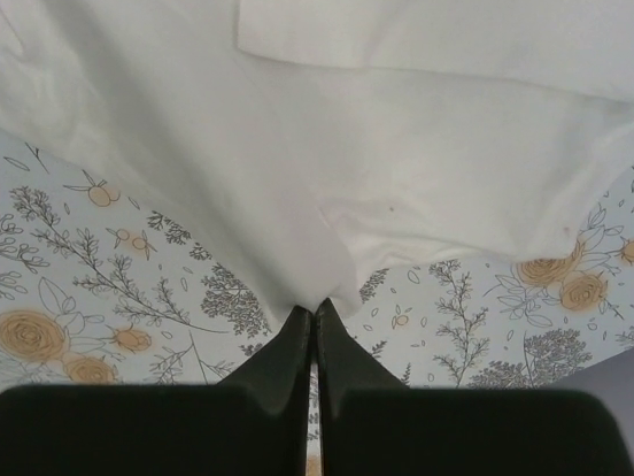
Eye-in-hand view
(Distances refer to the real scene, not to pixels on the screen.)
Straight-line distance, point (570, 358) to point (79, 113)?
33.1 centimeters
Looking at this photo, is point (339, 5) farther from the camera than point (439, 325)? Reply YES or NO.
NO
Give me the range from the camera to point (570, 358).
30.9 centimeters
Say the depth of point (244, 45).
18.9 centimeters
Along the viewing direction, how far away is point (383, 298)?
26.6 centimeters
